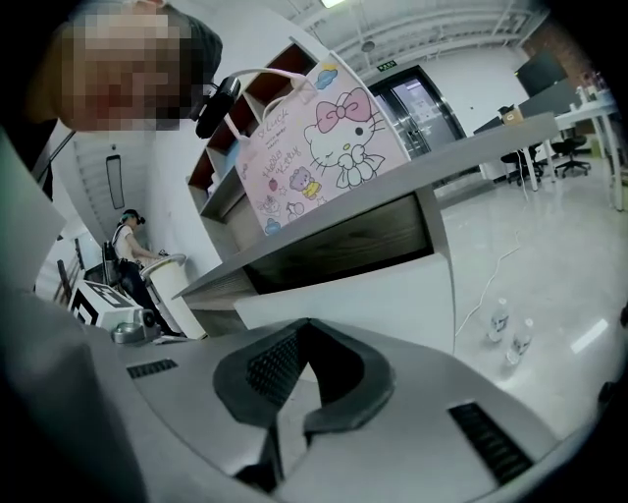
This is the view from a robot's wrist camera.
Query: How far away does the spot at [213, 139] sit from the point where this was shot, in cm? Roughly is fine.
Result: 51 cm.
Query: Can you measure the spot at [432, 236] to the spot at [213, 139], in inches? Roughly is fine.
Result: Approximately 33 in.
